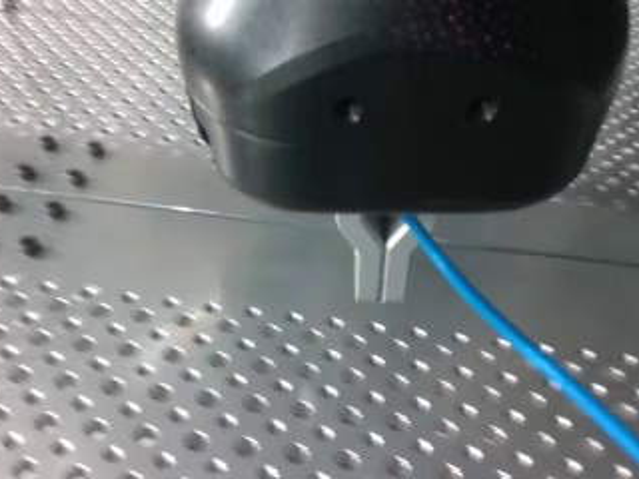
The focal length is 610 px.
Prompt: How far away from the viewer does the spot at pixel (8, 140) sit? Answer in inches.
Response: The depth is 15.3in.

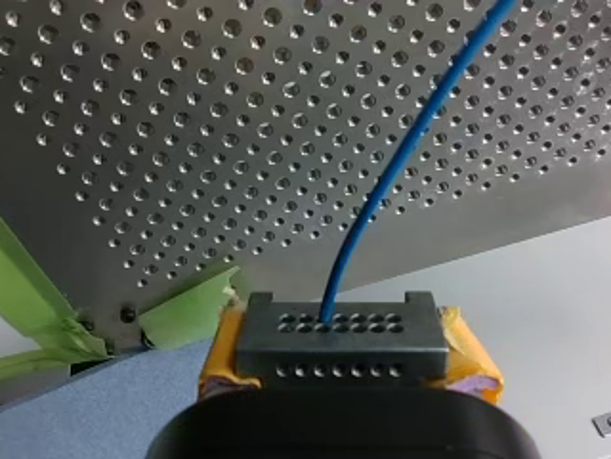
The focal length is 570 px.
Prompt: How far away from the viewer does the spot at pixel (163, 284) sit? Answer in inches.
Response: The depth is 15.6in.

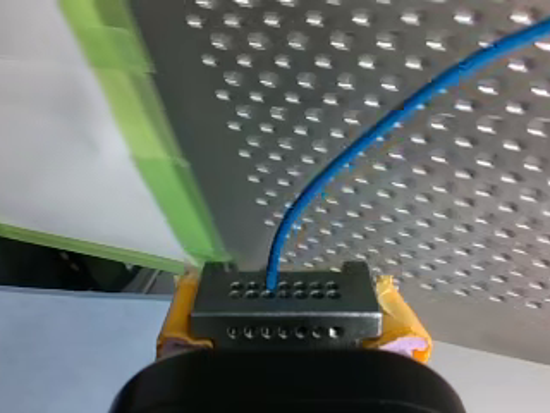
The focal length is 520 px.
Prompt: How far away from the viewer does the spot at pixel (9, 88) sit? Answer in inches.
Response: The depth is 13.9in.

